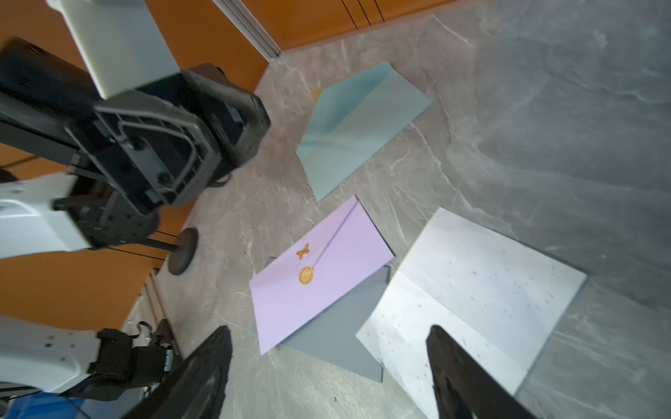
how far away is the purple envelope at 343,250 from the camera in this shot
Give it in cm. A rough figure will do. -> Approximately 32 cm.
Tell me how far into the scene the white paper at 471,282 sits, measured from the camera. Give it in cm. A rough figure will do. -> Somewhere near 23 cm.
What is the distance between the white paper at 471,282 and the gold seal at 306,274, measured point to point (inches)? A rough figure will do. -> Somewhere around 8 in.
